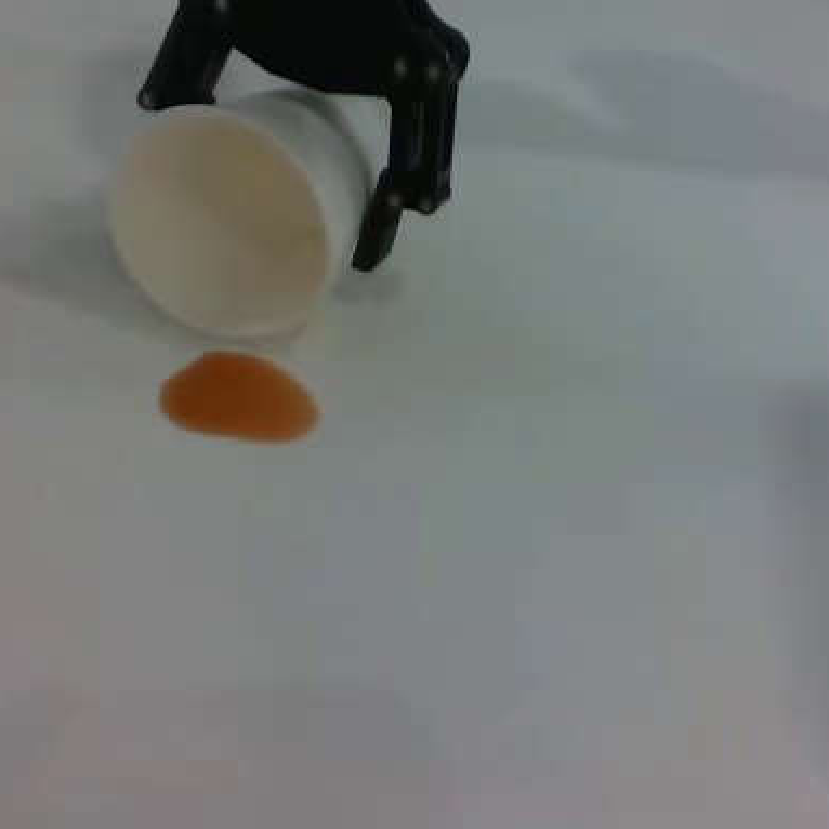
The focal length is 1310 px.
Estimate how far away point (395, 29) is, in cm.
38.4
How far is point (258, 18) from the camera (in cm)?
39.4
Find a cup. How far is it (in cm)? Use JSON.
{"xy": [228, 224], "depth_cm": 39.8}
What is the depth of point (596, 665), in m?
0.313
